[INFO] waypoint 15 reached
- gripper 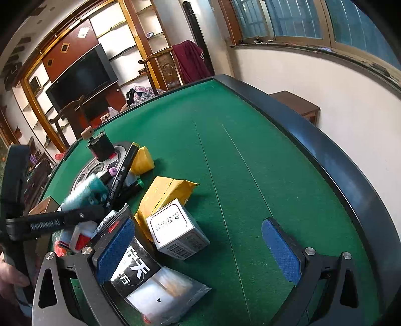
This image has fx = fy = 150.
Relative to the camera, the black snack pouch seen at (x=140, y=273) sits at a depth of 10 centimeters.
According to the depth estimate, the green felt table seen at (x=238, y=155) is 22 centimeters from the camera.
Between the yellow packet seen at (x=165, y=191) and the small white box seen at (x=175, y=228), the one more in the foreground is the small white box.
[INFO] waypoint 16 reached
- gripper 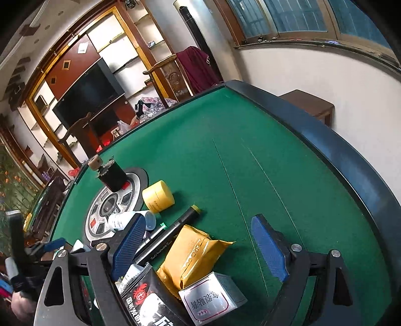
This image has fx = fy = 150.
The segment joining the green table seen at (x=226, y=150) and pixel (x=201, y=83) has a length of 98 centimeters.
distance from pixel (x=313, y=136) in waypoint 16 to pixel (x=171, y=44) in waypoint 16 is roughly 208 centimeters
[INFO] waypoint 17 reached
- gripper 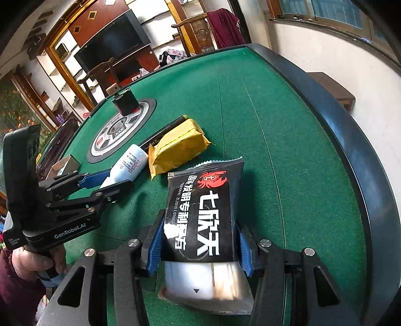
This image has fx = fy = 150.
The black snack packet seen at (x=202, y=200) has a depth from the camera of 10 centimeters.
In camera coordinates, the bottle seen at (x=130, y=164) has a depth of 18 centimeters.
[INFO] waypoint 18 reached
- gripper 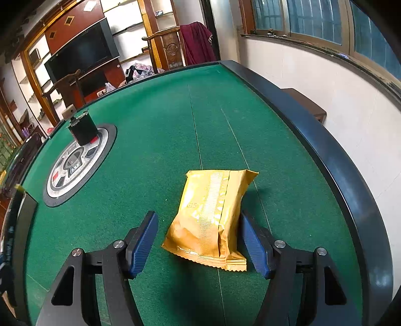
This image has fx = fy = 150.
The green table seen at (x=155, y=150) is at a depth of 21 centimeters.
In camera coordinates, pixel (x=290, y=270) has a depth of 5 centimeters.
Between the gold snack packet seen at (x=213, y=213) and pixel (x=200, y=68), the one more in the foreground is the gold snack packet seen at (x=213, y=213).
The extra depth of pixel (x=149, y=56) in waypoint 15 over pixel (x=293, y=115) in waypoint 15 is 72 centimeters.
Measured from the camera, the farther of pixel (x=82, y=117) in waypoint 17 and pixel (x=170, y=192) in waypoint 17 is pixel (x=82, y=117) in waypoint 17.
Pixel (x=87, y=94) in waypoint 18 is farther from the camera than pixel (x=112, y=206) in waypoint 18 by 156 centimeters.
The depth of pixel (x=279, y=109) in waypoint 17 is 19 centimeters.
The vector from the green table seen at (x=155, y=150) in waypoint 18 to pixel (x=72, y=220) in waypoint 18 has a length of 16 centimeters.
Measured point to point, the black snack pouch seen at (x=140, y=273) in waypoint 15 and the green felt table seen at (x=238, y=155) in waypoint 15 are 19 centimeters apart.
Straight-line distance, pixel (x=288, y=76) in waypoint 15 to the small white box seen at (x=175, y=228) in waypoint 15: 132 centimeters.
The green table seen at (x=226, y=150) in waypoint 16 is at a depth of 26 centimeters.
